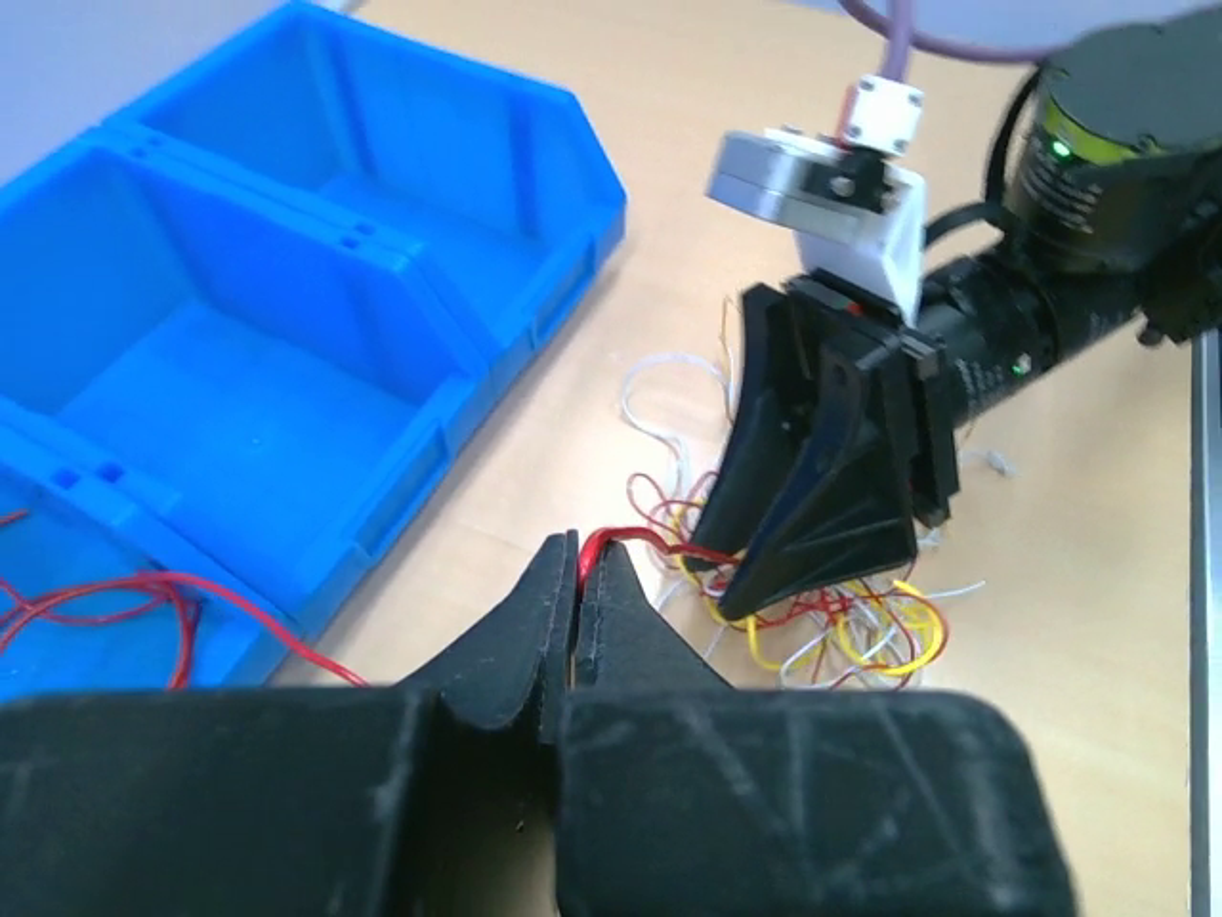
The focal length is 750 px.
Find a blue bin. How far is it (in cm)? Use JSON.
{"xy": [455, 161], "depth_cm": 48.3}
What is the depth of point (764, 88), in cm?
61.4
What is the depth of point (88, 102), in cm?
50.8
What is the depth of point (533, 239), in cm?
50.2
